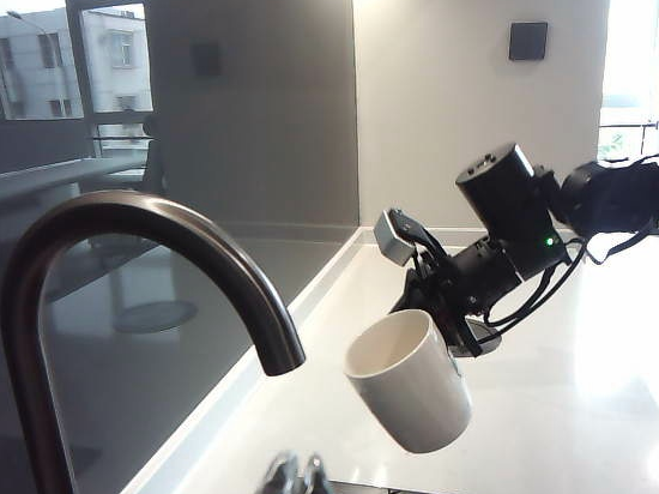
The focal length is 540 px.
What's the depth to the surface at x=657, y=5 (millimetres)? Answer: It's roughly 2671 mm from the lens.
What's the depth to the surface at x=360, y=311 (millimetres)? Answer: It's roughly 1170 mm from the lens.
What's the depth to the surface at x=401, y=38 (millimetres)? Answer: It's roughly 1456 mm from the lens.
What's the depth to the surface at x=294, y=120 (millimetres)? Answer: It's roughly 1097 mm from the lens.
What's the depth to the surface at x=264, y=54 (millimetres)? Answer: It's roughly 953 mm from the lens.
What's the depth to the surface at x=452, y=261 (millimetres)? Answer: It's roughly 514 mm from the lens.
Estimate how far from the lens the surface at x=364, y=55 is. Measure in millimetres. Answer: 1486 mm from the camera.
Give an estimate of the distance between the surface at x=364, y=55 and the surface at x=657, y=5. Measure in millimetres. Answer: Just about 2054 mm.
